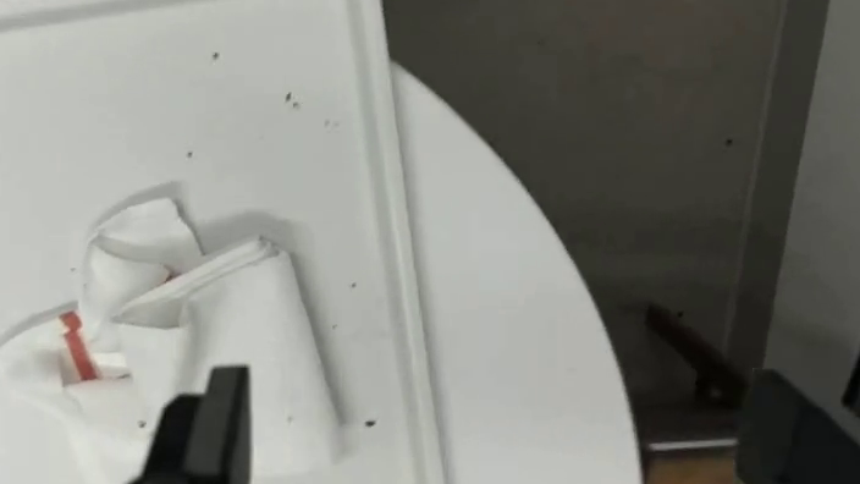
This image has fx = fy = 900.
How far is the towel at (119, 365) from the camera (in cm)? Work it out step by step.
Real size ≈ 19.0 cm
Edge pixels: (18, 393), (306, 315)
Size in pixels = √((306 - 18)² + (393 - 315)²) = 298 px
Distance from the camera = focal length · real size / size in pixels = 900 · 19.0 / 298 = 57.4 cm
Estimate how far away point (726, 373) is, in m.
1.100
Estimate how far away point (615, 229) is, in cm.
140.7
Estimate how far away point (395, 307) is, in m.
0.591
